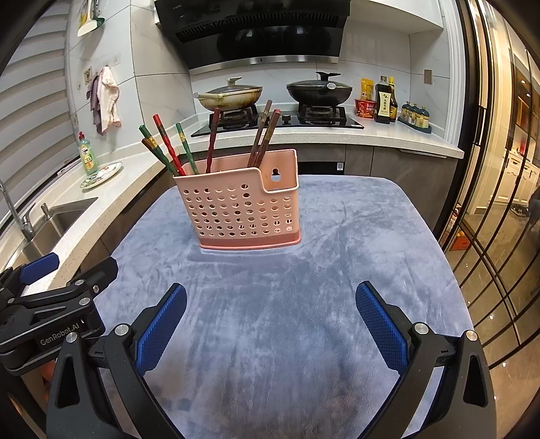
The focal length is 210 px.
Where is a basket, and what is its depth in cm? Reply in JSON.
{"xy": [237, 206], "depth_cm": 30.9}
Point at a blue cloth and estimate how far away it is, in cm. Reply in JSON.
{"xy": [272, 351], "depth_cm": 21.8}
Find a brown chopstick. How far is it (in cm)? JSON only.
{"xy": [276, 114], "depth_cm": 23.0}
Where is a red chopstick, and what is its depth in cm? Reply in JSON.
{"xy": [156, 116], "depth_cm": 24.1}
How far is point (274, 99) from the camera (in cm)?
112.4
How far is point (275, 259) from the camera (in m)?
0.334
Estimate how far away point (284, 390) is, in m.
0.177
